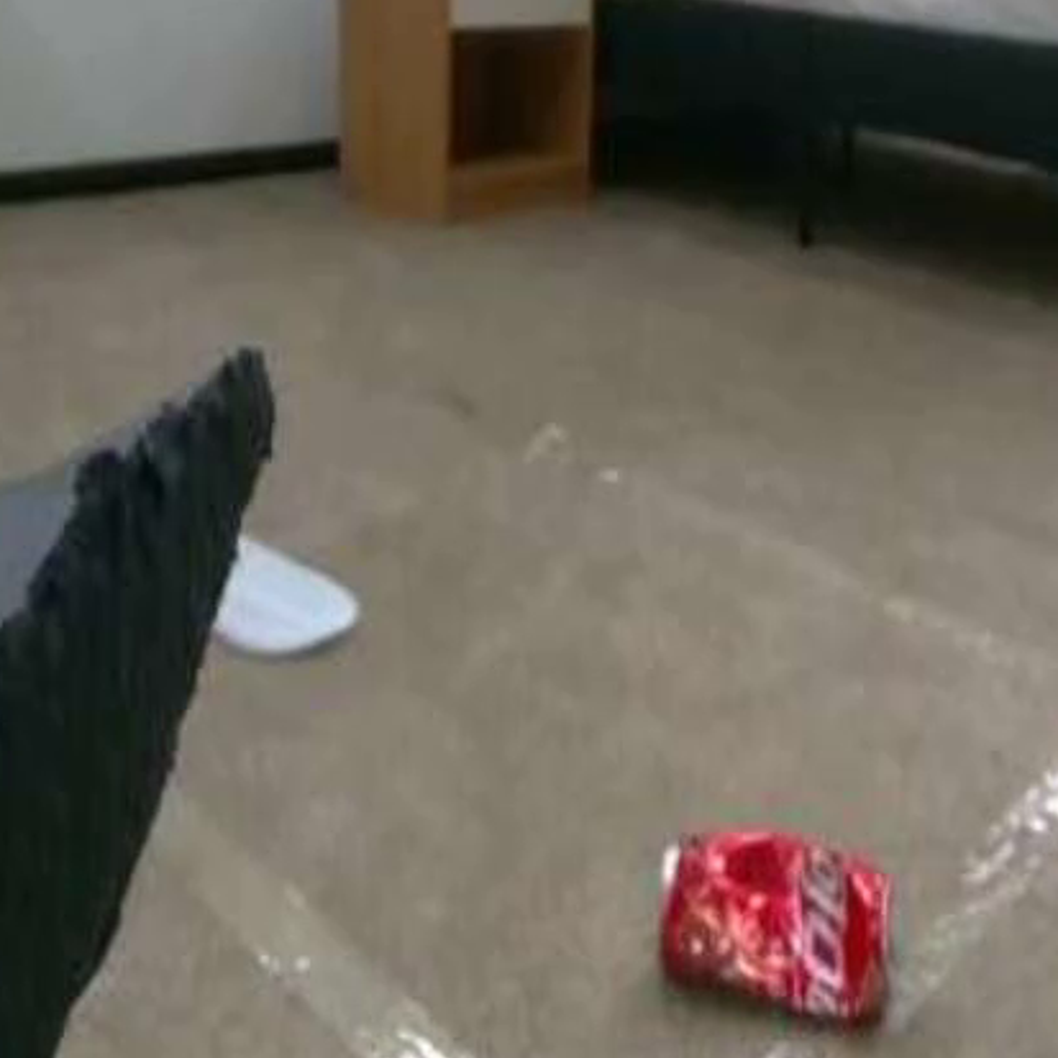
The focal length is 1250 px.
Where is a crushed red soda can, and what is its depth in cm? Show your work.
Position in the image: (772, 920)
Endpoints: (662, 891), (890, 950)
Span in the image = sqrt((890 - 662)**2 + (950 - 891)**2) = 236 px
Physical span ~ 13.0 cm
Depth = focal length * physical span / span in the image = 1250 * 13.0 / 236 = 68.9 cm
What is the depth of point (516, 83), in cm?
251.7
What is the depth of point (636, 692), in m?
0.974
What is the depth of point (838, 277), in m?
2.153
